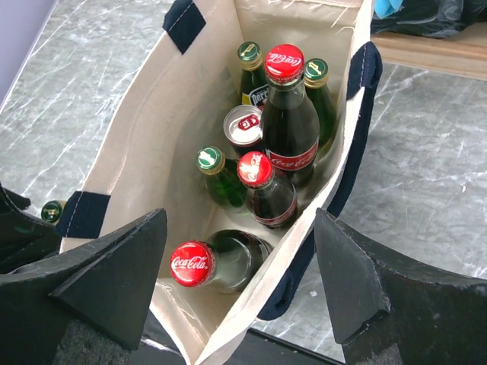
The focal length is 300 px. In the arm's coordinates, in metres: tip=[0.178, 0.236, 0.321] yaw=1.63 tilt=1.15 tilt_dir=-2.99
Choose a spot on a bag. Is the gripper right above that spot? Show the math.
Bag: at (176, 103)
Going straight down, the gripper lands at: (287, 247)
Error right in the picture ≈ -0.099 m
Error up in the picture ≈ 0.141 m
Picture right, in the arm's axes = (cos(yaw), sin(yaw)) = (cos(1.63), sin(1.63)) = (-0.059, 0.998)
Picture up, in the arm's axes = (-sin(yaw), cos(yaw)) = (-0.998, -0.059)
Move = error right * picture right + error up * picture up = -0.099 * (-0.059, 0.998) + 0.141 * (-0.998, -0.059) = (-0.135, -0.107) m
Target = tip + move = (0.178, 0.236) + (-0.135, -0.107) = (0.043, 0.129) m
Distance to move = sqrt((-0.135)^2 + (-0.107)^2) = 0.172 m
Lined up (within 0.02 m)? 0.172 >= 0.02, so no
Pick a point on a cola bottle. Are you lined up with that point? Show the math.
Cola bottle: at (290, 121)
Going straight down, the gripper lands at: (287, 247)
Error right in the picture ≈ 0.022 m
Error up in the picture ≈ 0.095 m
Picture right, in the arm's axes = (cos(yaw), sin(yaw)) = (cos(1.63), sin(1.63)) = (-0.059, 0.998)
Picture up, in the arm's axes = (-sin(yaw), cos(yaw)) = (-0.998, -0.059)
Move = error right * picture right + error up * picture up = 0.022 * (-0.059, 0.998) + 0.095 * (-0.998, -0.059) = (-0.096, 0.016) m
Target = tip + move = (0.178, 0.236) + (-0.096, 0.016) = (0.082, 0.252) m
Distance to move = sqrt((-0.096)^2 + 0.016^2) = 0.097 m
Lined up (within 0.02 m)? 0.097 >= 0.02, so no
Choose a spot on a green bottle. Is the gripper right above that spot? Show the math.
Green bottle: at (316, 75)
Going straight down, the gripper lands at: (287, 247)
Error right in the picture ≈ 0.049 m
Error up in the picture ≈ 0.160 m
Picture right, in the arm's axes = (cos(yaw), sin(yaw)) = (cos(1.63), sin(1.63)) = (-0.059, 0.998)
Picture up, in the arm's axes = (-sin(yaw), cos(yaw)) = (-0.998, -0.059)
Move = error right * picture right + error up * picture up = 0.049 * (-0.059, 0.998) + 0.160 * (-0.998, -0.059) = (-0.163, 0.039) m
Target = tip + move = (0.178, 0.236) + (-0.163, 0.039) = (0.015, 0.275) m
Distance to move = sqrt((-0.163)^2 + 0.039^2) = 0.168 m
Lined up (within 0.02 m)? 0.168 >= 0.02, so no
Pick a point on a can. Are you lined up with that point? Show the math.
Can: at (242, 129)
Going straight down, the gripper lands at: (287, 247)
Error right in the picture ≈ -0.040 m
Error up in the picture ≈ 0.132 m
Picture right, in the arm's axes = (cos(yaw), sin(yaw)) = (cos(1.63), sin(1.63)) = (-0.059, 0.998)
Picture up, in the arm's axes = (-sin(yaw), cos(yaw)) = (-0.998, -0.059)
Move = error right * picture right + error up * picture up = -0.040 * (-0.059, 0.998) + 0.132 * (-0.998, -0.059) = (-0.129, -0.048) m
Target = tip + move = (0.178, 0.236) + (-0.129, -0.048) = (0.049, 0.188) m
Distance to move = sqrt((-0.129)^2 + (-0.048)^2) = 0.138 m
Lined up (within 0.02 m)? 0.138 >= 0.02, so no
